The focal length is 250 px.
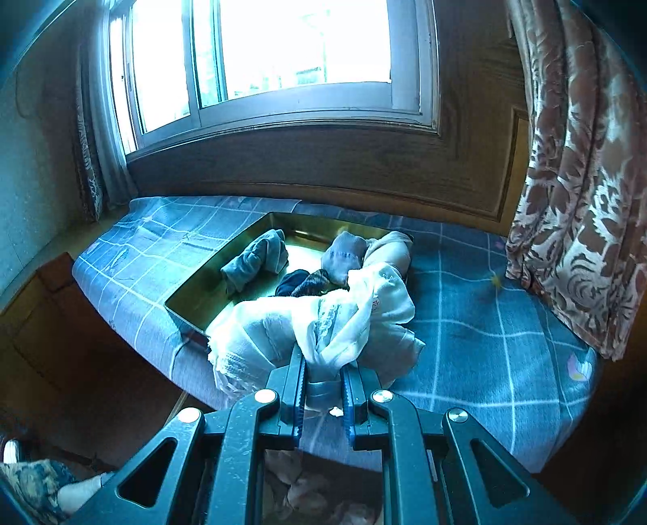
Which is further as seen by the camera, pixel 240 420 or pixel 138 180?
pixel 138 180

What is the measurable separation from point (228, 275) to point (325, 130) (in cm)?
32.9

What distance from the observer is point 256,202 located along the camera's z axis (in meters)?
0.526

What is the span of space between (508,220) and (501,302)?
197 millimetres

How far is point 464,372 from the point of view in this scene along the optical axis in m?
0.222

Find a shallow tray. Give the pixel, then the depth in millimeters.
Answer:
(202, 291), 321 millimeters

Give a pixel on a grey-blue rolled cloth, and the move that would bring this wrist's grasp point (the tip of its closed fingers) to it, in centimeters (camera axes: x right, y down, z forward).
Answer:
(257,259), offset (-9.7, -7.0, 21.8)

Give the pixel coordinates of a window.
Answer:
(275, 61)

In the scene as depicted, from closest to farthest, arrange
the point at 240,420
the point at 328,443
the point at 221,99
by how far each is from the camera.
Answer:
1. the point at 240,420
2. the point at 328,443
3. the point at 221,99

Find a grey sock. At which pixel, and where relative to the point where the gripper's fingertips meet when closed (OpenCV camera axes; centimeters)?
[344, 250], offset (2.5, -7.8, 19.4)

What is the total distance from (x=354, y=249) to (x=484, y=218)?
0.291 m

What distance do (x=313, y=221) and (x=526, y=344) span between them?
371mm

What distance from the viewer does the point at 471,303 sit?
0.951 ft

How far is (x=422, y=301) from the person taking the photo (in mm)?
303

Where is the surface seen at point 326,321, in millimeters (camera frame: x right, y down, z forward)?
(1, 17, 106)

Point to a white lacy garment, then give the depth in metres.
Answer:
(324, 323), 0.105 metres

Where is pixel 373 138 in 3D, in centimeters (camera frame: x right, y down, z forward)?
(9.0, -26.3, 39.3)

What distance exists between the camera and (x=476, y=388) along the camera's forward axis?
20.6cm

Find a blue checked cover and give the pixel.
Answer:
(485, 323)

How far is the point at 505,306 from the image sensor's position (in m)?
0.283

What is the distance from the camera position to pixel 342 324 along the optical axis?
0.105 m

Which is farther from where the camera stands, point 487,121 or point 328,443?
point 487,121

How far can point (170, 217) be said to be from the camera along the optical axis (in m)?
0.532
